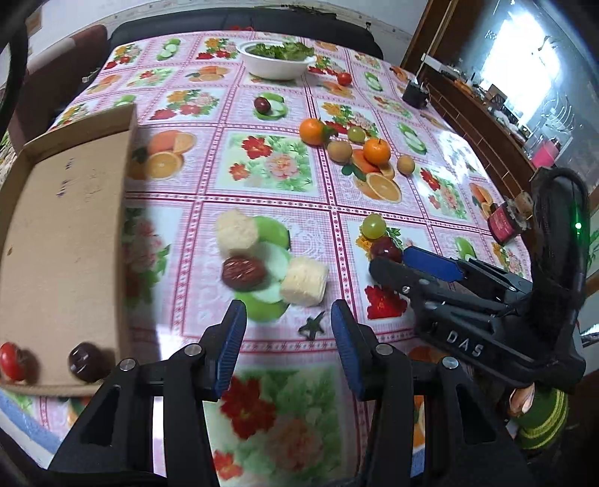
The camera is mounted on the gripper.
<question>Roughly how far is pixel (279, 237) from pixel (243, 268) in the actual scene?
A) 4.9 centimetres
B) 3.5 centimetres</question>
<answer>A)</answer>
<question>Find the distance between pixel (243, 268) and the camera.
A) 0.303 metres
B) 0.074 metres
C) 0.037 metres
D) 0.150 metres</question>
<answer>D)</answer>
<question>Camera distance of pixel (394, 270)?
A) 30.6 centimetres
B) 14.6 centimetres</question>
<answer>B)</answer>
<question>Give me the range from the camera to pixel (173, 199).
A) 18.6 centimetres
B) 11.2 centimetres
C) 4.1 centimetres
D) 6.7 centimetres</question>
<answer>A)</answer>
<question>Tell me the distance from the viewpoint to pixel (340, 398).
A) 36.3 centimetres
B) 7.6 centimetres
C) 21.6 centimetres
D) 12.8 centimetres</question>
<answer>D)</answer>
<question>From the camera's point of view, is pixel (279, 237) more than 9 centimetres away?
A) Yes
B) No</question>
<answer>A)</answer>
